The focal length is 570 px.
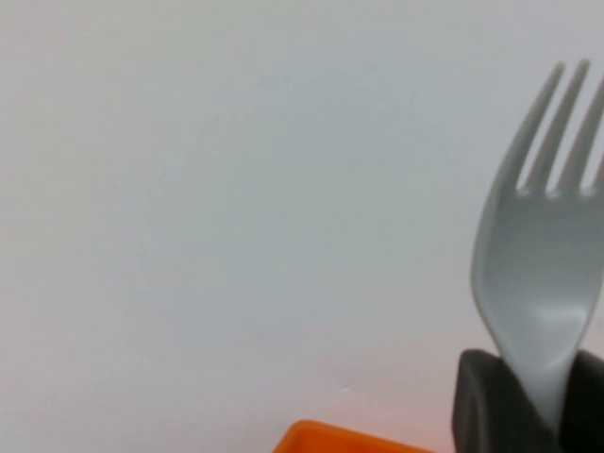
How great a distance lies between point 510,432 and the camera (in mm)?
82

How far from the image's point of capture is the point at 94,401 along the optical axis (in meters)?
0.470

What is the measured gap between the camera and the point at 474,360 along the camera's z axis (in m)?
0.109

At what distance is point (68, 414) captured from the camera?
47.2 centimetres

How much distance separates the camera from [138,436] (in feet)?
1.516

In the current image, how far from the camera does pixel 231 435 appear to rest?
1.499ft

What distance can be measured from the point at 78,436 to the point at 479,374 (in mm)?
449

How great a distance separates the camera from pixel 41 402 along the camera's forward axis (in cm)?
47.5

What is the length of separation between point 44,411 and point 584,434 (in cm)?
46.5

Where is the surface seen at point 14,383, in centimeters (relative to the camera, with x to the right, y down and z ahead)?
(-23.2, 12.5, 47.6)

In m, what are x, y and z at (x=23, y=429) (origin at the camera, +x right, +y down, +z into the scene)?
(-0.224, 0.163, 0.474)

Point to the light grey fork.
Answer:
[547, 264]

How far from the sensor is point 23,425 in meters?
0.474
